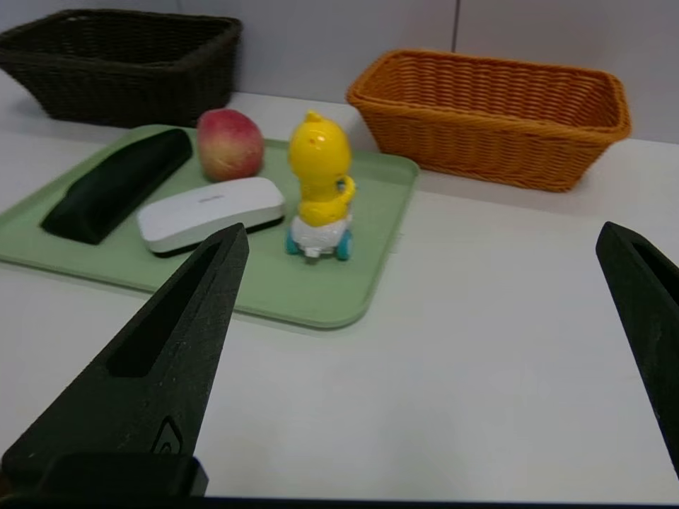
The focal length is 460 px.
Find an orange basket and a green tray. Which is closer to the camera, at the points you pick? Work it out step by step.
Orange basket: pixel (511, 122), depth ≈ 44.0 cm
Green tray: pixel (303, 292), depth ≈ 37.9 cm
Depths: 37.9 < 44.0
Closer: green tray
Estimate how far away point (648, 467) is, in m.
0.27
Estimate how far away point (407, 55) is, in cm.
60.5
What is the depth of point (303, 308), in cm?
36.7
